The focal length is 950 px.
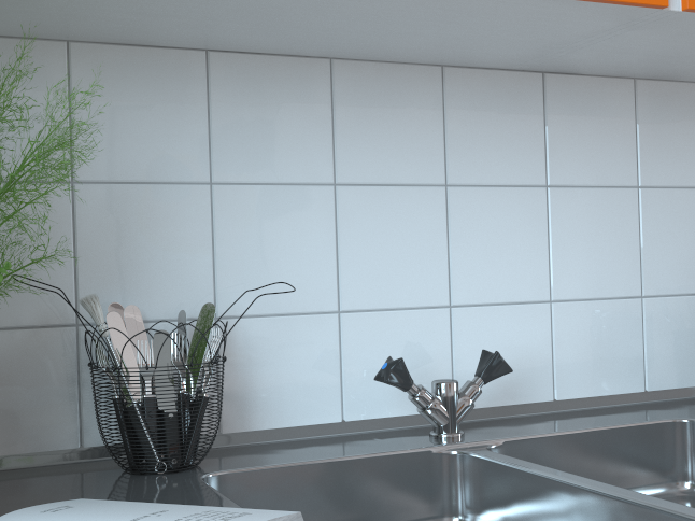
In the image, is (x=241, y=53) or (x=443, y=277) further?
(x=443, y=277)

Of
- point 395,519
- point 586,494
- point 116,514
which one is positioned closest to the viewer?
point 116,514

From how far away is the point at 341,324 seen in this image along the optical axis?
1.39 m

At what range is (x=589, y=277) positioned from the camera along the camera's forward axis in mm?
1575

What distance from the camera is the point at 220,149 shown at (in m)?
1.33

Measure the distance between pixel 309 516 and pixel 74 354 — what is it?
0.37 meters

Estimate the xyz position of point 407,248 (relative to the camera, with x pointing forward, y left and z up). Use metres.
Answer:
(1.44, -0.09, 0.02)

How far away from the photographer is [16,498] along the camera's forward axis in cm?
102

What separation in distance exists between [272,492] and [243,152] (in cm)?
47

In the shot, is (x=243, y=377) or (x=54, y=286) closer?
(x=54, y=286)

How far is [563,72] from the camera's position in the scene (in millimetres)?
1566

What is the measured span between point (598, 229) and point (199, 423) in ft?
2.54

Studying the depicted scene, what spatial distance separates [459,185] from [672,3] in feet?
1.36

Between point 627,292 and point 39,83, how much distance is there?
0.99 m

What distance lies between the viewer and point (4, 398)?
1.20m

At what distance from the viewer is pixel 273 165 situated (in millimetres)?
1357

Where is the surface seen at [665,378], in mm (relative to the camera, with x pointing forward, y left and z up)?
(1635, -545, -202)

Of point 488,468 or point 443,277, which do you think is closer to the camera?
point 488,468

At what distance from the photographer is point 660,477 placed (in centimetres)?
141

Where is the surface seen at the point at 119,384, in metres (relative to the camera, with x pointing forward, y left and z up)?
(1.10, 0.26, -0.14)

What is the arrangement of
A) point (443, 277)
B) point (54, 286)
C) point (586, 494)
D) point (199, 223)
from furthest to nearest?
point (443, 277), point (199, 223), point (54, 286), point (586, 494)

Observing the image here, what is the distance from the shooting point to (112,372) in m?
1.19

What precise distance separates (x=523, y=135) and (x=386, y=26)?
1.27 feet
